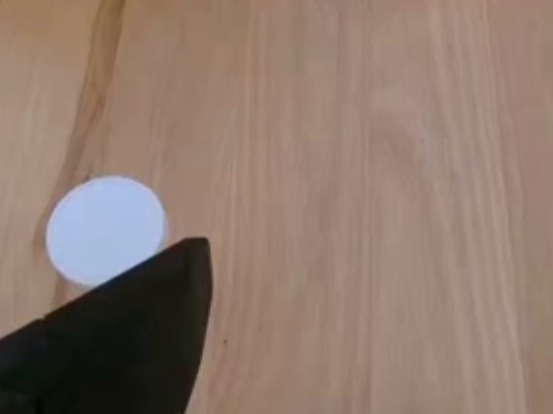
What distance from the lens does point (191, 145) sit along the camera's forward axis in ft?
0.735

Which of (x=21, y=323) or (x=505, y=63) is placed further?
(x=505, y=63)

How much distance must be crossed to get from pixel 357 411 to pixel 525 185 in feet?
0.304

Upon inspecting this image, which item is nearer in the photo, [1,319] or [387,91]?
[1,319]

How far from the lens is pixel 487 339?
19.6 cm

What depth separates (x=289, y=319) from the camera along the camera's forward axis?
20.1cm

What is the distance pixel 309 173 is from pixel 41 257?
3.48 inches

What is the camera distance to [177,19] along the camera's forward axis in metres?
0.244

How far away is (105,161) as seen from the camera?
0.732 feet

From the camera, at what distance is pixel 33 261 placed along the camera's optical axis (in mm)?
211

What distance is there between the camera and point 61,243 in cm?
14.9

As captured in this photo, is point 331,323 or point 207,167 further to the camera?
point 207,167

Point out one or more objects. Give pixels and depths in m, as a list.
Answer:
- upright bottle (105, 229): 0.149 m

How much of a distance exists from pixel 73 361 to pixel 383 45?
0.194 m

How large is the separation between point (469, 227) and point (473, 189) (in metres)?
0.014

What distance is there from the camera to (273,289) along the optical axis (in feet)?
0.672

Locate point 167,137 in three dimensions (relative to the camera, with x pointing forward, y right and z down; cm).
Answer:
(22.6, -3.7, -2.4)

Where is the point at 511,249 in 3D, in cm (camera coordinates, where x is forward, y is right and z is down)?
(20.6, 7.7, 1.4)
